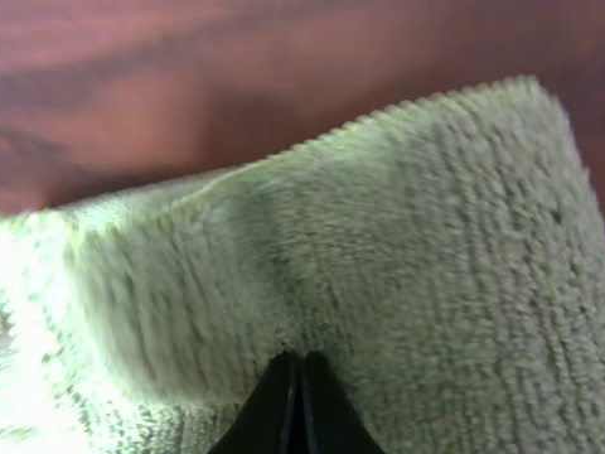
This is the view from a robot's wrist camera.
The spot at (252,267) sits 0.105 meters from the camera.
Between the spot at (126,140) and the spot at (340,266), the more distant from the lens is the spot at (126,140).
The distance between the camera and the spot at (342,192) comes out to 0.102 meters.
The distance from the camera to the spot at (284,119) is 0.119 meters.
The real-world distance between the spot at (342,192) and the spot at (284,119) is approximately 0.032 meters.
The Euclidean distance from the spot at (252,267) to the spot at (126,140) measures 0.065 meters.
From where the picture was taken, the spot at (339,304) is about 0.102 meters away.
